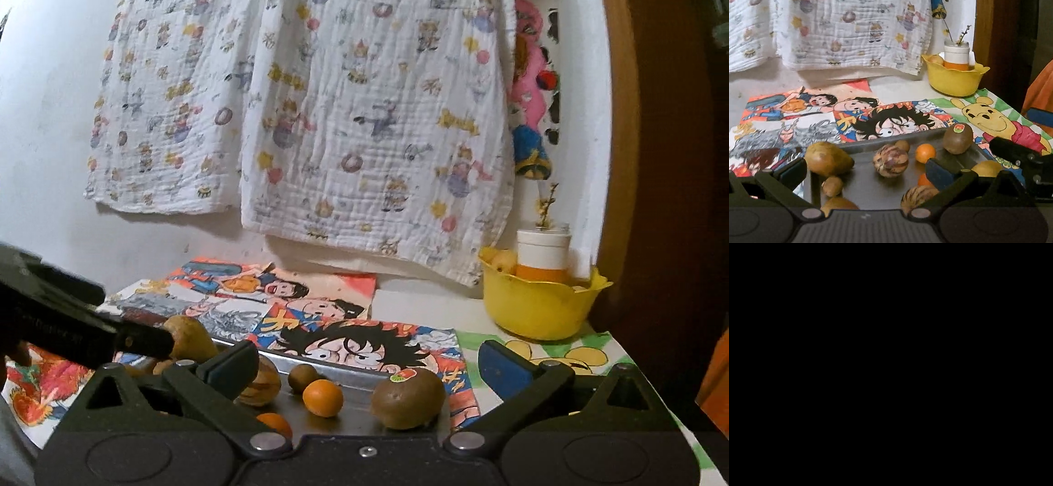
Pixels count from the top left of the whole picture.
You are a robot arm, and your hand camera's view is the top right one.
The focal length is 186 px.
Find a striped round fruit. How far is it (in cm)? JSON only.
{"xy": [891, 164], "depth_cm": 24.5}
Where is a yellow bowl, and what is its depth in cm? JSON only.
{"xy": [955, 81], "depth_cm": 47.5}
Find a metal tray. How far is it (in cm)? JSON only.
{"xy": [864, 191], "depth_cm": 24.8}
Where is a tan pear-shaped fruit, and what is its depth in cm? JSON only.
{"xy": [828, 162], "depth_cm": 24.5}
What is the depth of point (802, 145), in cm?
33.1
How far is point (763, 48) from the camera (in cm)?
42.1
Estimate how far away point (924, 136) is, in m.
0.346
